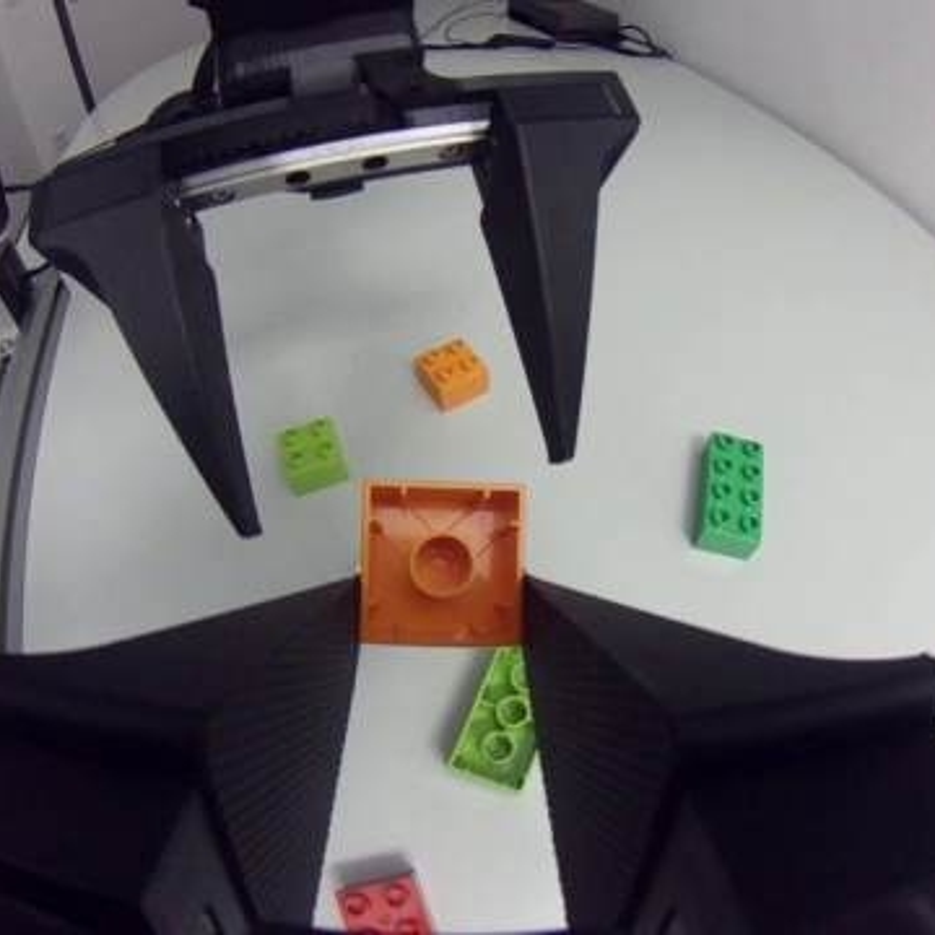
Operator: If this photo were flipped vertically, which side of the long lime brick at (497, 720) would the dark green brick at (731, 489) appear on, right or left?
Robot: right
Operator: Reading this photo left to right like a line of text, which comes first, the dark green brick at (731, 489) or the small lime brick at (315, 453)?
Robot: the small lime brick
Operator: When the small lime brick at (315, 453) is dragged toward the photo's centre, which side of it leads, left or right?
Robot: right
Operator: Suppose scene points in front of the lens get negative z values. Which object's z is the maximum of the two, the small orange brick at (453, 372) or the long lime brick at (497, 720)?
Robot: the long lime brick
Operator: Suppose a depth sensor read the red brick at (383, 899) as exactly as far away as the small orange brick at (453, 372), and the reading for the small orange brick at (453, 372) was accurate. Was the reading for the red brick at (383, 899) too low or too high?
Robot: too high
